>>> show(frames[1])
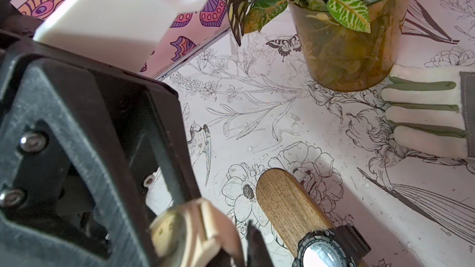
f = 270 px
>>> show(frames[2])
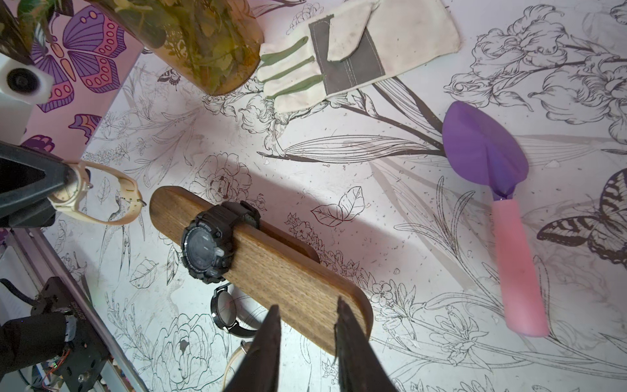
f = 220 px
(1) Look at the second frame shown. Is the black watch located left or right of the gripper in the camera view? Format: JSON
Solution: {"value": "left"}
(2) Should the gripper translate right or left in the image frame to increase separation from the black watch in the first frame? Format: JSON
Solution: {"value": "left"}
